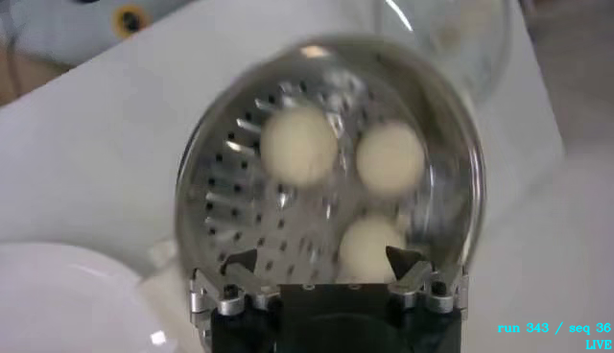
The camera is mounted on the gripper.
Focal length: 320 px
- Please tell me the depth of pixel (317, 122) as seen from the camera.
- It's about 28.7 centimetres away.
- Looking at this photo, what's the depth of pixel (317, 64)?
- Depth: 29.7 centimetres.
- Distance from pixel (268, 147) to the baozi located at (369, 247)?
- Just about 14.4 centimetres.
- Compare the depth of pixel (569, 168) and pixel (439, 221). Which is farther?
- The farther one is pixel (569, 168).
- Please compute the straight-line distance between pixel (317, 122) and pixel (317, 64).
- They're about 5.7 centimetres apart.
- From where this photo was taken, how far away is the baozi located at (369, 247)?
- About 32.3 centimetres.
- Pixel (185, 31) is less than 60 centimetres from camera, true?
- yes
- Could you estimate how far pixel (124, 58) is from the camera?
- Pixel (124, 58) sits about 38.5 centimetres away.
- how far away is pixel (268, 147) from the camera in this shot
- Somewhere near 28.9 centimetres.
